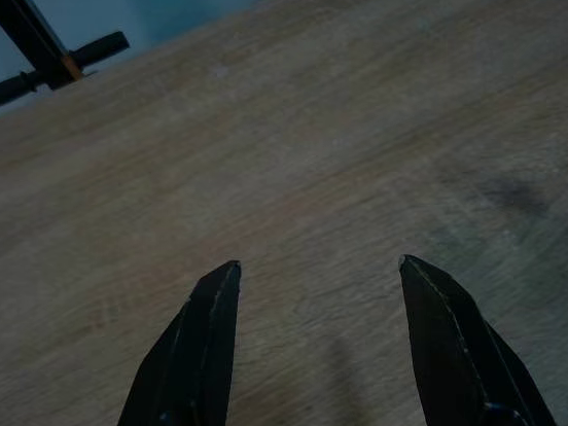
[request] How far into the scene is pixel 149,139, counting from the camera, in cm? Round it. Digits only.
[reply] 30
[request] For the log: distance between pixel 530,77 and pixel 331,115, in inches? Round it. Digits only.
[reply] 5
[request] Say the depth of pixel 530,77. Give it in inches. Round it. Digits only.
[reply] 11
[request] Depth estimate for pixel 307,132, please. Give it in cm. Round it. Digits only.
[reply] 28
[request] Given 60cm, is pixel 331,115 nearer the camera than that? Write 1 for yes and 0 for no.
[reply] 1
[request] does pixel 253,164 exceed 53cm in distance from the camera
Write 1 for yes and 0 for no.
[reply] 0
